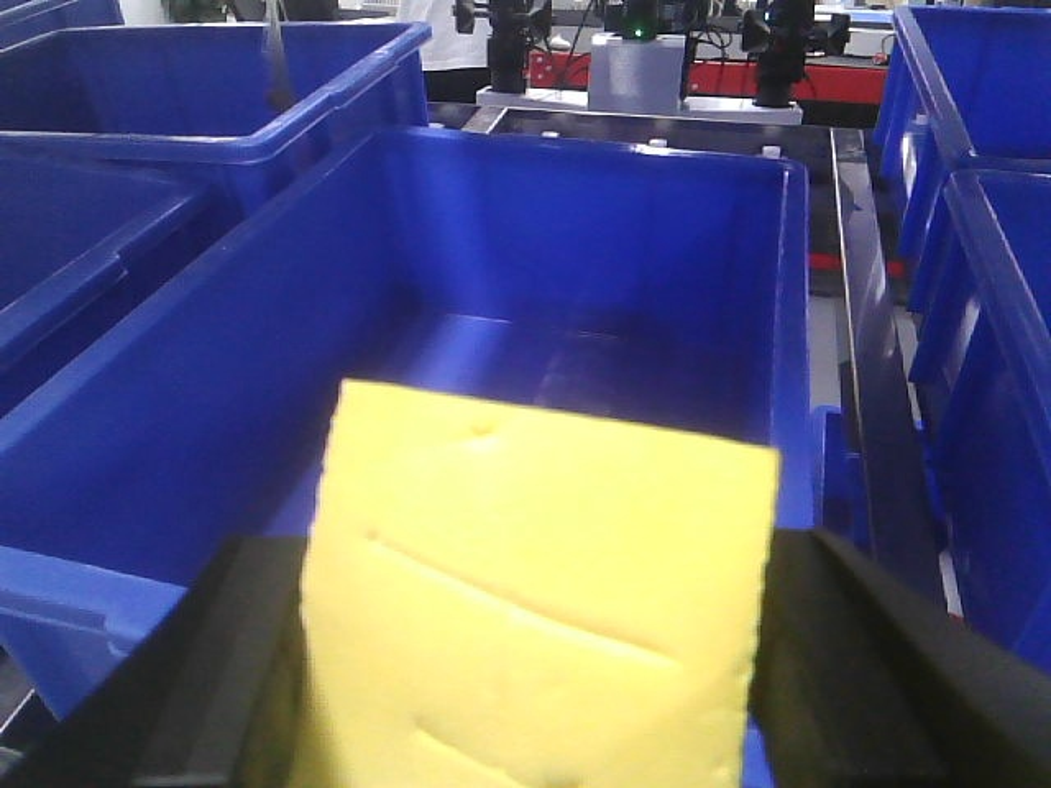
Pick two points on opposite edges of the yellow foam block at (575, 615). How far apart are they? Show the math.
Real size ≈ 4.9 cm
Edge pixels: (302, 581), (754, 638)
Size in pixels = √((754 - 302)² + (638 - 581)²) = 456 px
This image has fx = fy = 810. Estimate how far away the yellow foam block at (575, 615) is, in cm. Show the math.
Distance from the camera = focal length · real size / size in pixels = 810 · 4.9 / 456 = 8.7 cm
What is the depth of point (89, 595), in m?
0.30
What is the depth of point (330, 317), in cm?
62.3
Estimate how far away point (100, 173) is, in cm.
61.3
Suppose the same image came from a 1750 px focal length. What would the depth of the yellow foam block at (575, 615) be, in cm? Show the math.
Distance from the camera = focal length · real size / size in pixels = 1750 · 4.9 / 456 = 18.8 cm
